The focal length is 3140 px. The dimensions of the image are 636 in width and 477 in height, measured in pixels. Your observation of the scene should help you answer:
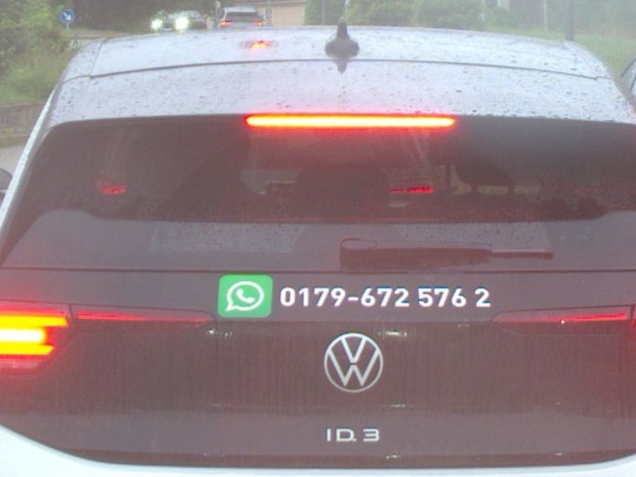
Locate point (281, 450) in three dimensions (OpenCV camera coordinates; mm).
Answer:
(-68, 386, 5785)

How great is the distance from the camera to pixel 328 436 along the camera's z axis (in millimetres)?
5795

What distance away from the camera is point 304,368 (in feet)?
19.2

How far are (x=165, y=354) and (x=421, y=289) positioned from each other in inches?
19.2

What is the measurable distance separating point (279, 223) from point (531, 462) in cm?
63

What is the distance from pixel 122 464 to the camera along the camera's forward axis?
5.77 metres

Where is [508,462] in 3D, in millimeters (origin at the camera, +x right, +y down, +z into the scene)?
(348, 407, 5765)

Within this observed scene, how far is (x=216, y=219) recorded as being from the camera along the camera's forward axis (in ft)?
19.3

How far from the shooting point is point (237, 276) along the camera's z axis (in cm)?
585

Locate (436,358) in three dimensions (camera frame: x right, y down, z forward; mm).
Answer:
(218, 218, 5752)

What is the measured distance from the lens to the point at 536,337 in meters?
5.82

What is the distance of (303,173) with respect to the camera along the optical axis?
5.81m

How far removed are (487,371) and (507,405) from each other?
2.8 inches

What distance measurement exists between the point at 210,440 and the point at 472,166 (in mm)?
708

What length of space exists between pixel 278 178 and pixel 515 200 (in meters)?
0.44

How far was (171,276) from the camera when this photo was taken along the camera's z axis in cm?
592

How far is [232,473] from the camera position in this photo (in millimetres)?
5825

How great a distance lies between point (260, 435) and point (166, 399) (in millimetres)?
196
